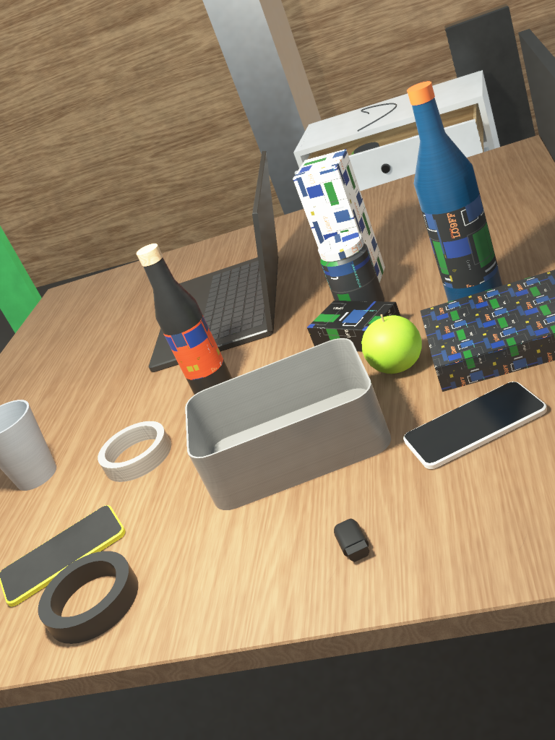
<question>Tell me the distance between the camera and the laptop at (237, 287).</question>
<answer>About 1.420 m.</answer>
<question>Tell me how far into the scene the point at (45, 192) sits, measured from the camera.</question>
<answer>About 4.285 m.</answer>
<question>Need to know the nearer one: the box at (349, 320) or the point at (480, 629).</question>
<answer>The point at (480, 629).</answer>
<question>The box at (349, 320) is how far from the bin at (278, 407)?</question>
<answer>About 0.173 m.</answer>
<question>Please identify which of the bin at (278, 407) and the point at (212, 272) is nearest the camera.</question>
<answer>The bin at (278, 407).</answer>
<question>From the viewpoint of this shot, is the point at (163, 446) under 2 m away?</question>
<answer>Yes.</answer>
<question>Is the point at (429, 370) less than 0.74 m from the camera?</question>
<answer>No.</answer>
